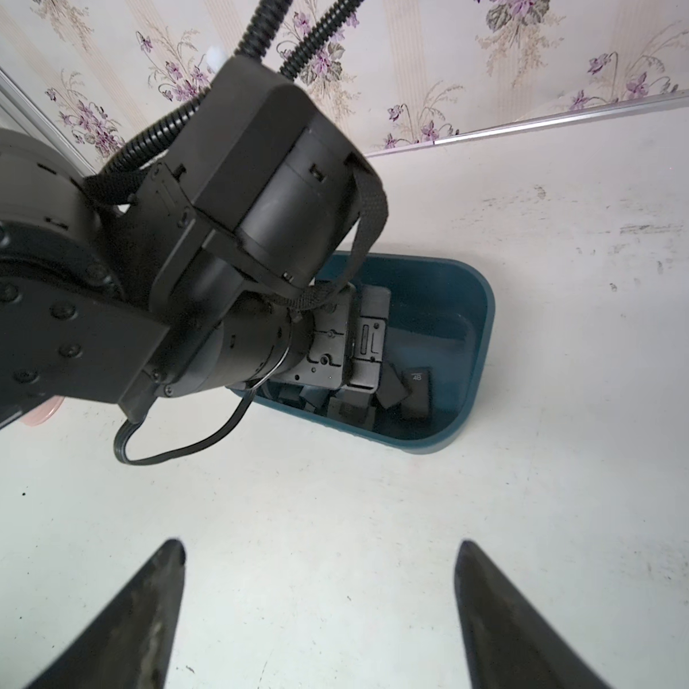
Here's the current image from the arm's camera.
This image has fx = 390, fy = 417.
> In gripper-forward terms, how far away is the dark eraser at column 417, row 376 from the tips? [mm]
approximately 249 mm
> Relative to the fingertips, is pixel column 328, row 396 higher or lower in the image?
higher
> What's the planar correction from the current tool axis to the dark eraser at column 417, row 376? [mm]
right: 97 mm, then down: 101 mm
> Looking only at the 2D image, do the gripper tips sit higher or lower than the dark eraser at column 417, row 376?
lower
